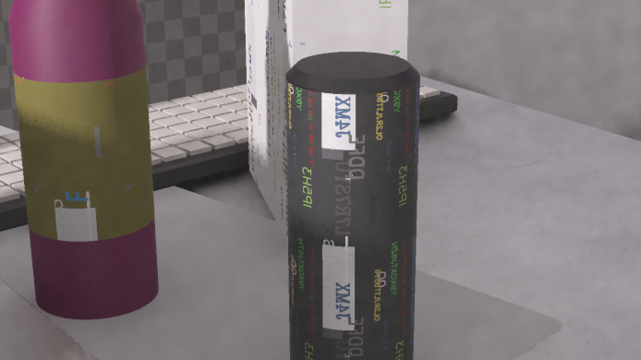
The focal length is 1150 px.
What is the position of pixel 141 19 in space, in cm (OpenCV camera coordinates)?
(-8.1, -7.3, 52.2)

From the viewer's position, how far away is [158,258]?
23.93 inches

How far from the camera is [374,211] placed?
445mm

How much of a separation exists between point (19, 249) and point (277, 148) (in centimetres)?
15.0

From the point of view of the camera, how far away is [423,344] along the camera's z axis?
515 mm

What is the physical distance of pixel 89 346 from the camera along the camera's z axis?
51.5 cm

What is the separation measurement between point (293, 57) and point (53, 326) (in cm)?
17.5

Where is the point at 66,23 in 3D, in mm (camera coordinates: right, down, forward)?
(-109, -67, 494)

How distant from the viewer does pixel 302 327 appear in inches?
18.55

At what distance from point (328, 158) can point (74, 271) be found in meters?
0.16

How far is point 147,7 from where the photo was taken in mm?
1125

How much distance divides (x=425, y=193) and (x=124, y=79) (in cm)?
24.8

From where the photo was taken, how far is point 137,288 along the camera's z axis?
1.793 feet

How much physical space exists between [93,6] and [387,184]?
15.6 cm

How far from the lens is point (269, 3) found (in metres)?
0.62

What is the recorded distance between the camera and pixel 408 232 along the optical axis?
459 mm

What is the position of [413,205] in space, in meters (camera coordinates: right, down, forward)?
(0.037, 0.010, 0.459)
